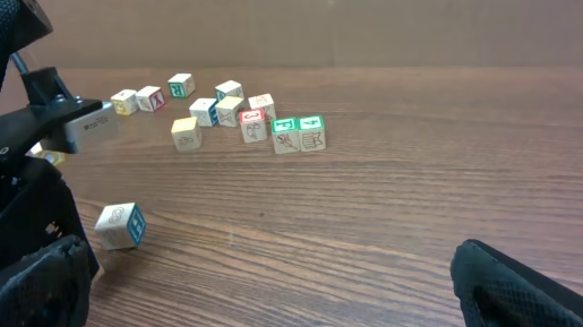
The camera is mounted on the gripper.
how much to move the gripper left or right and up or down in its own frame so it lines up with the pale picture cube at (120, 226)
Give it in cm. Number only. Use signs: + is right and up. [-14.4, -14.9]
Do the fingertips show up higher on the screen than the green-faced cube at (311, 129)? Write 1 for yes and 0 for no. 0
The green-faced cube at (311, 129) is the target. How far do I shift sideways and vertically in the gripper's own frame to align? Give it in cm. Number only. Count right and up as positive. [3.4, -11.0]
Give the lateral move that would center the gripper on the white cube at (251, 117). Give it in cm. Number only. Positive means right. -3.8
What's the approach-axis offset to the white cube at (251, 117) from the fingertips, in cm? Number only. 35.1
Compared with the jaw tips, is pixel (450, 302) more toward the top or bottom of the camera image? bottom
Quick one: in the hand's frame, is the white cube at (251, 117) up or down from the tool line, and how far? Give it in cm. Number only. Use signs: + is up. -11.4
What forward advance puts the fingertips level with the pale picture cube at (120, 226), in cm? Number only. 18.6
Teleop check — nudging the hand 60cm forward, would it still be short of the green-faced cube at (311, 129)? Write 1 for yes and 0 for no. 0
